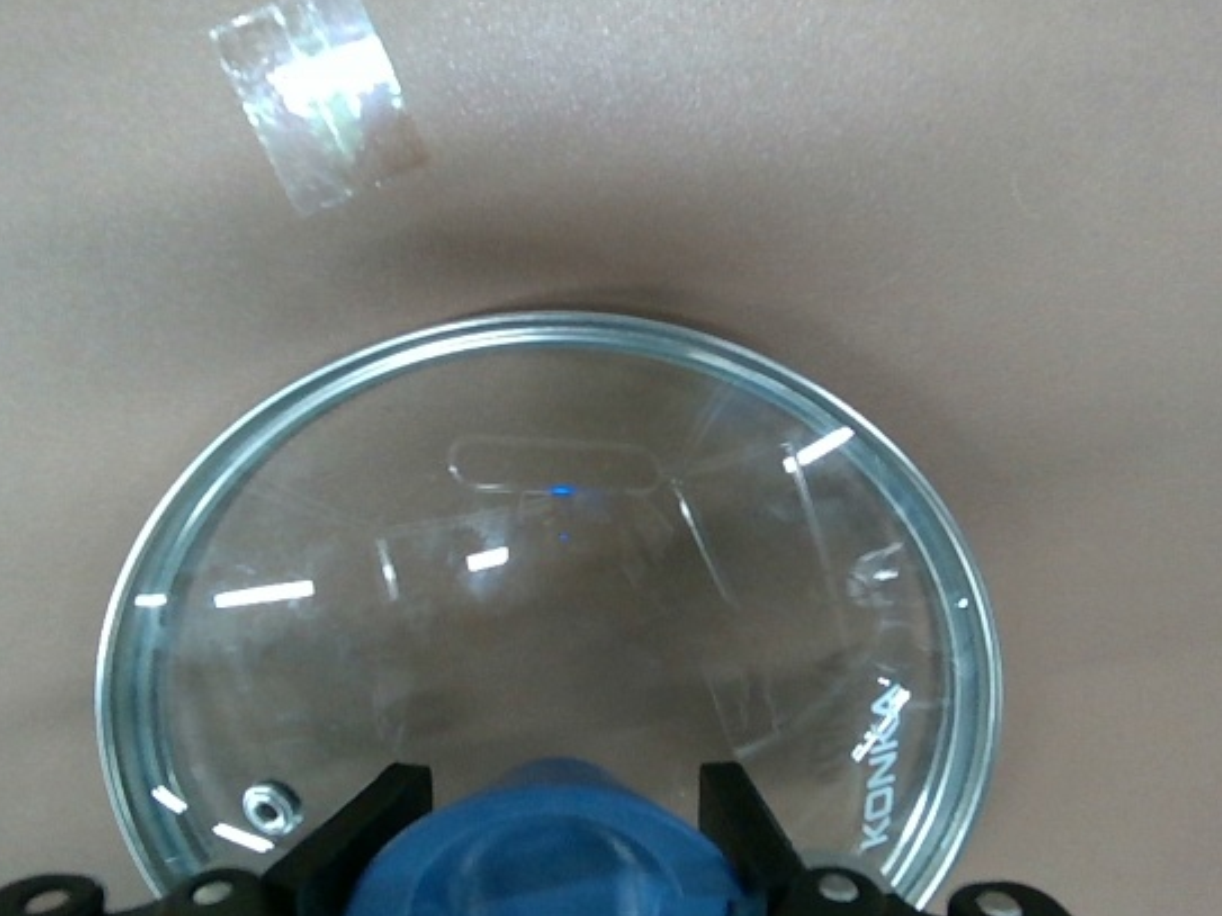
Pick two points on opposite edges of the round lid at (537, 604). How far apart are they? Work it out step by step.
True span ≈ 16.7 cm
Edges: (112, 598), (987, 611)
Apparent span = √((987 - 112)² + (611 - 598)²) = 875 px
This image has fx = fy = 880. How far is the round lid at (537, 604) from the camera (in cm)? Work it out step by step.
Distance = focal length × true span / apparent span = 880 × 16.7 / 875 = 16.8 cm
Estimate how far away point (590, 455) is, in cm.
15.8
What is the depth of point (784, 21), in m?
0.138
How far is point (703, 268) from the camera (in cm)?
15.2
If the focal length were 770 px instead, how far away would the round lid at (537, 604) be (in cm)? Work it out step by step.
Distance = focal length × true span / apparent span = 770 × 16.7 / 875 = 14.7 cm
